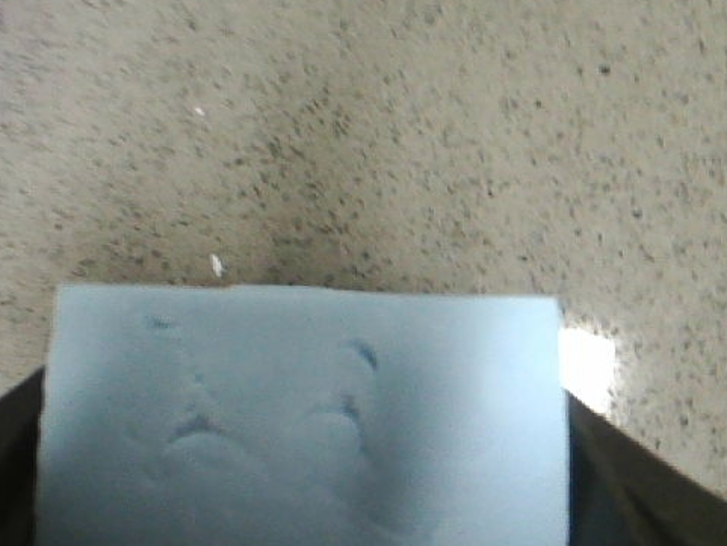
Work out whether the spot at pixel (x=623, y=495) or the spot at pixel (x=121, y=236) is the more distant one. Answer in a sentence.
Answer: Out of the spot at pixel (x=623, y=495) and the spot at pixel (x=121, y=236), the one further from the camera is the spot at pixel (x=121, y=236).
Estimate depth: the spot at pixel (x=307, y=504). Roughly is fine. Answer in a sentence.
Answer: In camera coordinates, the spot at pixel (x=307, y=504) has a depth of 8 cm.
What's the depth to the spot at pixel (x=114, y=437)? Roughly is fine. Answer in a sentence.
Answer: The distance between the lens and the spot at pixel (x=114, y=437) is 8 cm.
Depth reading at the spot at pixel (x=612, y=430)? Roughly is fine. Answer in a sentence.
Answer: From the viewpoint of this photo, the spot at pixel (x=612, y=430) is 9 cm away.
